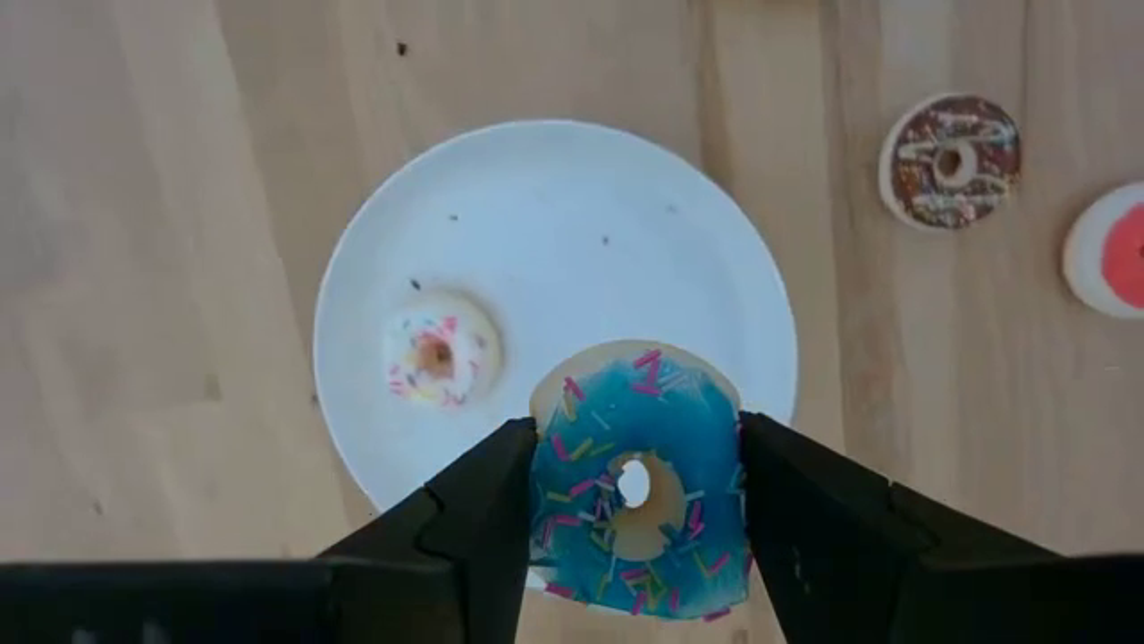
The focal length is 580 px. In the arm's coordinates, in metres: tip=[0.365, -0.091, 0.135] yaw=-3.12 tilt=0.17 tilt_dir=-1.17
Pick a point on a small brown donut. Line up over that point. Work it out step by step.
Small brown donut: pixel (951, 149)
Going straight down, the gripper lands at: (630, 429)
Gap right in the picture ≈ 0.117 m
Gap up in the picture ≈ 0.062 m
Picture right, in the arm's axes = (cos(yaw), sin(yaw)) = (cos(-3.12), sin(-3.12)) = (-1.000, -0.022)
Picture up, in the arm's axes = (-sin(yaw), cos(yaw)) = (0.022, -1.000)
Move = gap right * picture right + gap up * picture up = 0.117 * (-1.000, -0.022) + 0.062 * (0.022, -1.000) = (-0.116, -0.065) m
Target = tip + move = (0.365, -0.091) + (-0.116, -0.065) = (0.249, -0.156) m
Length of the move = sqrt((-0.116)^2 + (-0.065)^2) = 0.133 m
Lined up before moving (within 0.02 m)? 0.133 >= 0.02, so no
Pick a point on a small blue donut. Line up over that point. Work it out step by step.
Small blue donut: pixel (646, 410)
Going straight down, the gripper lands at: (630, 429)
Gap right in the picture ≈ 0.002 m
Gap up in the picture ≈ 0.009 m
Picture right, in the arm's axes = (cos(yaw), sin(yaw)) = (cos(-3.12), sin(-3.12)) = (-1.000, -0.022)
Picture up, in the arm's axes = (-sin(yaw), cos(yaw)) = (0.022, -1.000)
Move = gap right * picture right + gap up * picture up = 0.002 * (-1.000, -0.022) + 0.009 * (0.022, -1.000) = (-0.002, -0.009) m
Target = tip + move = (0.365, -0.091) + (-0.002, -0.009) = (0.363, -0.100) m
Length of the move = sqrt((-0.002)^2 + (-0.009)^2) = 0.009 m
Lined up before moving (within 0.02 m)? 0.009 < 0.02, so yes
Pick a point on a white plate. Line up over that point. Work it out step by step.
White plate: pixel (546, 215)
Going straight down, the gripper lands at: (630, 429)
Gap right in the picture ≈ -0.031 m
Gap up in the picture ≈ 0.040 m
Picture right, in the arm's axes = (cos(yaw), sin(yaw)) = (cos(-3.12), sin(-3.12)) = (-1.000, -0.022)
Picture up, in the arm's axes = (-sin(yaw), cos(yaw)) = (0.022, -1.000)
Move = gap right * picture right + gap up * picture up = -0.031 * (-1.000, -0.022) + 0.040 * (0.022, -1.000) = (0.032, -0.039) m
Target = tip + move = (0.365, -0.091) + (0.032, -0.039) = (0.397, -0.130) m
Length of the move = sqrt(0.032^2 + (-0.039)^2) = 0.050 m
Lined up before moving (within 0.02 m)? 0.050 >= 0.02, so no
